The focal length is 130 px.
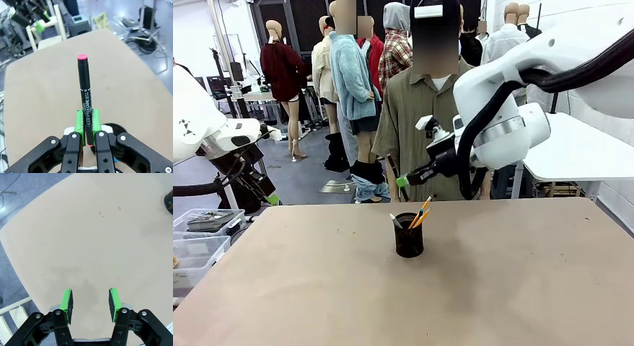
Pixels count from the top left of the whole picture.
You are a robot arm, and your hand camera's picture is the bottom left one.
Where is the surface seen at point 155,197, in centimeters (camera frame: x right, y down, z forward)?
(21.9, -19.9, 34.4)

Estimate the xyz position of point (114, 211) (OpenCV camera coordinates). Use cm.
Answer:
(7.9, -14.0, 35.4)

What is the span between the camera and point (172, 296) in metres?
0.338

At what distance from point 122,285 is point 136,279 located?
0.042 m

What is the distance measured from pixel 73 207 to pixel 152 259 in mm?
275

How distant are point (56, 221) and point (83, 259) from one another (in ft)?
0.458

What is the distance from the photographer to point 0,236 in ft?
1.256

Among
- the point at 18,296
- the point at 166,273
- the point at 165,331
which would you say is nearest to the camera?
the point at 165,331

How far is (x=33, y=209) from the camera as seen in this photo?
373 millimetres

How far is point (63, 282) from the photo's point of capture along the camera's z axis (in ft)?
1.195

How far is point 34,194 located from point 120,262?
1.366 meters

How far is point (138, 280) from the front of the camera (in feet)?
1.142

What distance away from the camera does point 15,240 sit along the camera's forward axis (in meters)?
0.377

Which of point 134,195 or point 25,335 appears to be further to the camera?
point 134,195

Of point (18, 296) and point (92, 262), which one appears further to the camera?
point (18, 296)

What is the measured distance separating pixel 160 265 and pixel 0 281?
1.574m

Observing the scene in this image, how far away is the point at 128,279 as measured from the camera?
350 mm

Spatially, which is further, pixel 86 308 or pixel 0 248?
pixel 0 248

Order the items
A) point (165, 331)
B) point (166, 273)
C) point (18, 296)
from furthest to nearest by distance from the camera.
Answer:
1. point (18, 296)
2. point (166, 273)
3. point (165, 331)

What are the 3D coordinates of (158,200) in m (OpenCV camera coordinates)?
(0.229, -0.189, 0.343)

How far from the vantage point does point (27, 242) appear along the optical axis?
0.374m

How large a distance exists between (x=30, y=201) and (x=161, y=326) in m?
1.550

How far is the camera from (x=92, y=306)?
35.8 centimetres
